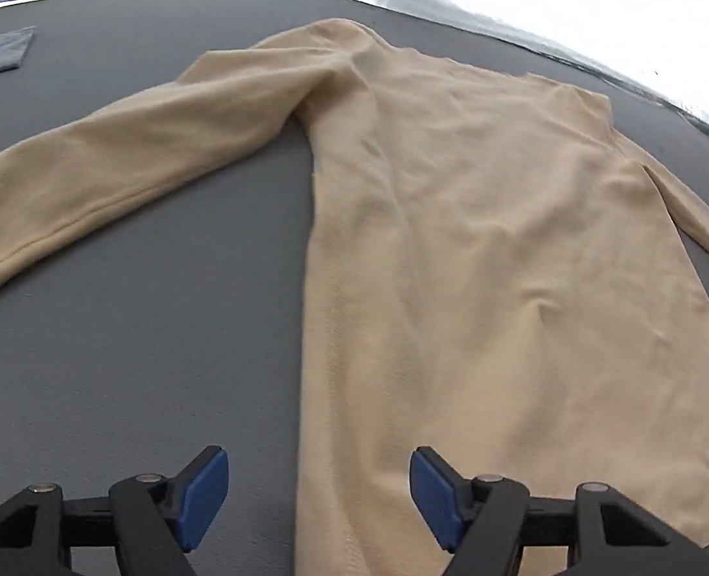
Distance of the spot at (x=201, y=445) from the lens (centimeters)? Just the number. 18.1
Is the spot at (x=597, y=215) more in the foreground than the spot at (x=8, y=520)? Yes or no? no
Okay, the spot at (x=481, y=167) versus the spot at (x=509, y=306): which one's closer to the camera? spot at (x=509, y=306)
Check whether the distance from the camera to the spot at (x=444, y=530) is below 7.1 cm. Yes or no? no
